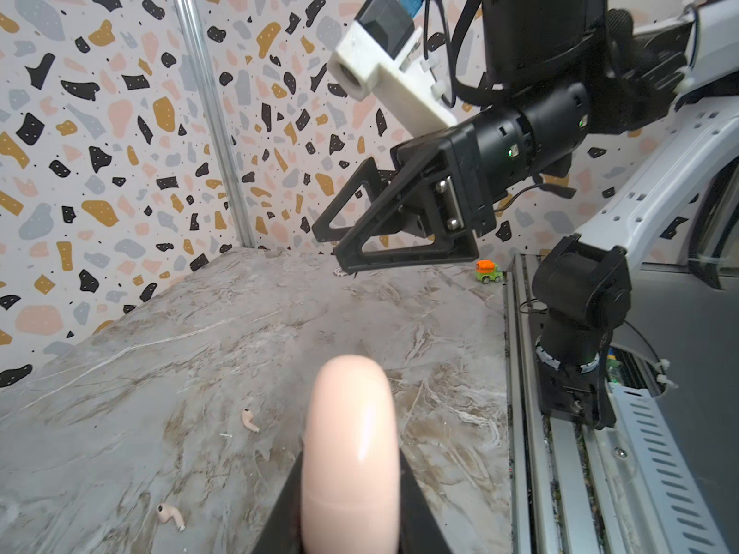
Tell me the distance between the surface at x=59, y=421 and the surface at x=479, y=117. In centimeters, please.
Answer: 58.7 cm
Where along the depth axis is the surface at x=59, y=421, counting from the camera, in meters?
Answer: 0.379 m
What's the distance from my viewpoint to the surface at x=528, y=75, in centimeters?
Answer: 21.7 cm
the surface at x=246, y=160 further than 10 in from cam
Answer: yes
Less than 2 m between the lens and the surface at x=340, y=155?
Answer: yes
